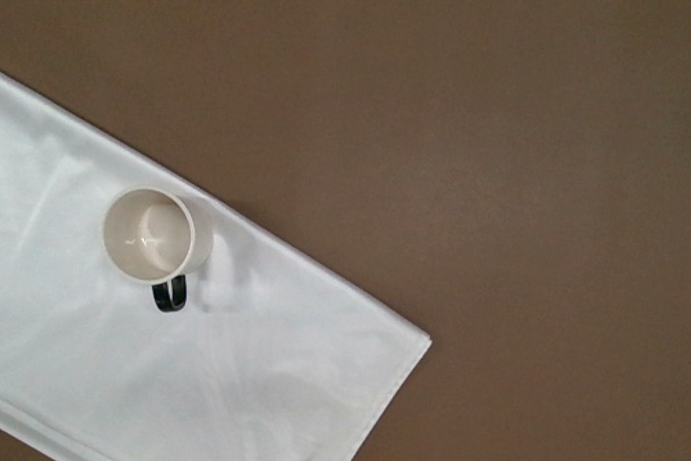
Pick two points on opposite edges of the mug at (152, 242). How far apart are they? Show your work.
Physical size ≈ 10.1 cm
Edge pixels: (134, 279), (176, 196)
Size in pixels = √((176 − 134)² + (279 − 196)²) = 93 px
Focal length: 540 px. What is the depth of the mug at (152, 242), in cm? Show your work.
Depth = focal length × physical size ÷ size in pixels = 540 × 10.1 ÷ 93 = 58.6 cm
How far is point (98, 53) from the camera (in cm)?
56.6
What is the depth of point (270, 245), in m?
0.583
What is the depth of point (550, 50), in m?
0.555
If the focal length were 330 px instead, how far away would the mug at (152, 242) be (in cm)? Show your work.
Depth = focal length × physical size ÷ size in pixels = 330 × 10.1 ÷ 93 = 35.8 cm
